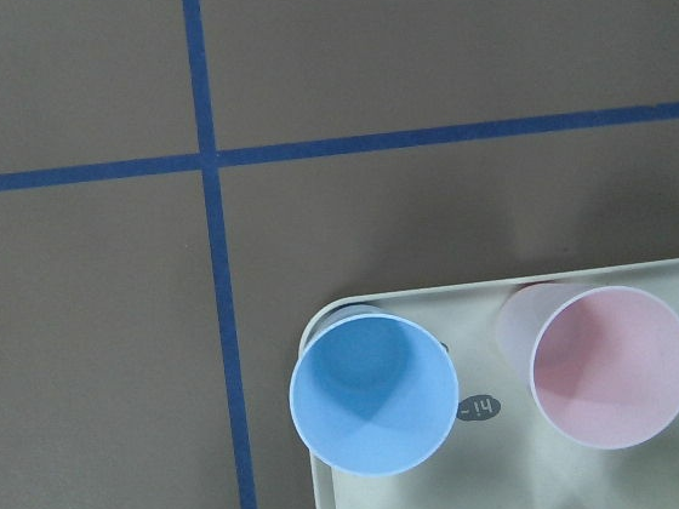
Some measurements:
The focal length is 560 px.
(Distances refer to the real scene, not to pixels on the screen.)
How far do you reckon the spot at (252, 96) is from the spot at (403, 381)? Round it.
Approximately 19cm.
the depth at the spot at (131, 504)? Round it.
Approximately 34cm.
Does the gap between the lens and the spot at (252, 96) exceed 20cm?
Yep.
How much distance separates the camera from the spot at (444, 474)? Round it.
Approximately 35cm.
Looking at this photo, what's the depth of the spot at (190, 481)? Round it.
Approximately 34cm.
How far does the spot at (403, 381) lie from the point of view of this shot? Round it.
Approximately 32cm.
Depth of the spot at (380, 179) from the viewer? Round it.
Approximately 33cm.
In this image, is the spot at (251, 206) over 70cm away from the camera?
Nope.
